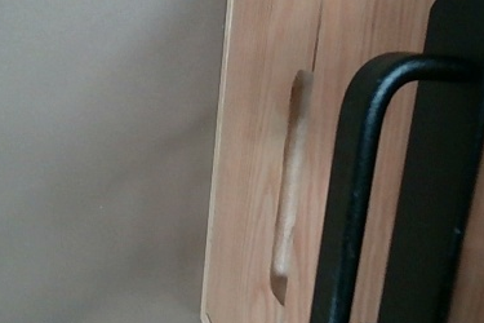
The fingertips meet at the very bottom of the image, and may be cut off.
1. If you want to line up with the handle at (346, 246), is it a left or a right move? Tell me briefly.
That's right.
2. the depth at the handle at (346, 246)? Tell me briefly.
That's 13.8 centimeters.
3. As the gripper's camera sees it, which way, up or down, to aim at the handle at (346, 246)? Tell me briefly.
I'd say up.
